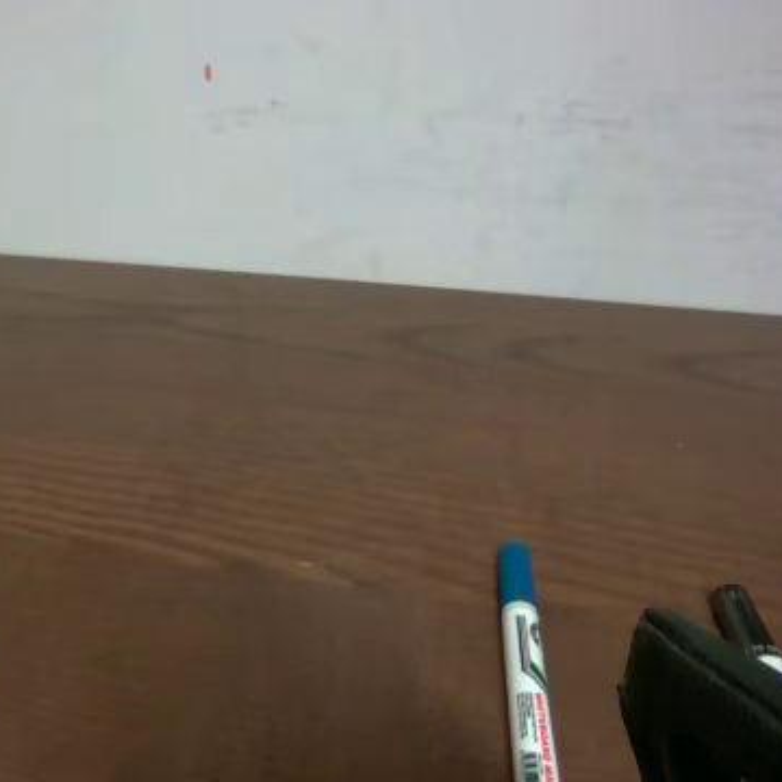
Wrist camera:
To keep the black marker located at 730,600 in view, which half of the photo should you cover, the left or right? left
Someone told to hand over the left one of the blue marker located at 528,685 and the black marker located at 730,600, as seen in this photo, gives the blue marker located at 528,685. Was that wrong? no
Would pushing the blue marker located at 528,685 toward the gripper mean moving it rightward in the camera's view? no
